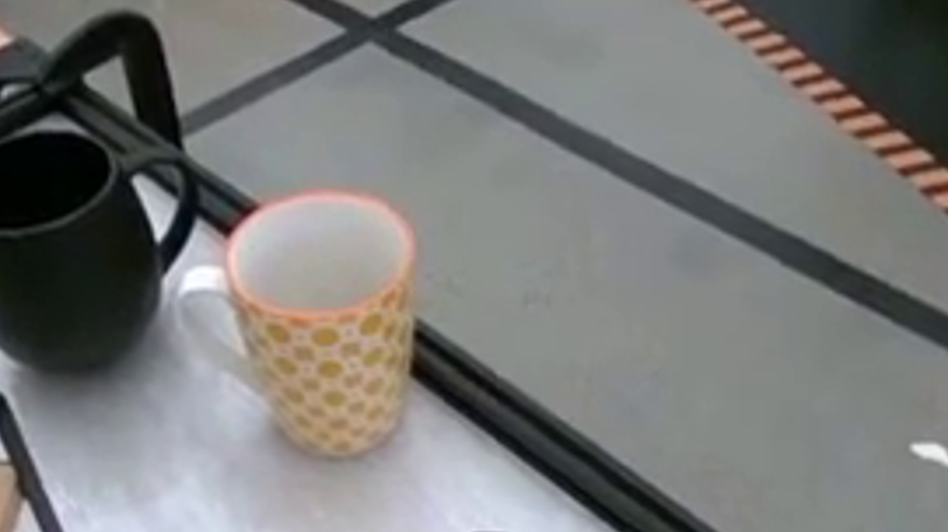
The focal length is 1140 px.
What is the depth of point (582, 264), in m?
1.913
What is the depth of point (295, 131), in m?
2.266
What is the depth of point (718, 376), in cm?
170.8
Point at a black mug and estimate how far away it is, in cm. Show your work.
Pixel: (64, 260)
Opposite edges: (33, 366), (86, 138)
Span in pixels = sqrt((86 - 33)^2 + (366 - 138)^2) = 234 px
True span: about 12.1 cm
Depth = focal length * true span / span in pixels = 1140 * 12.1 / 234 = 58.9 cm
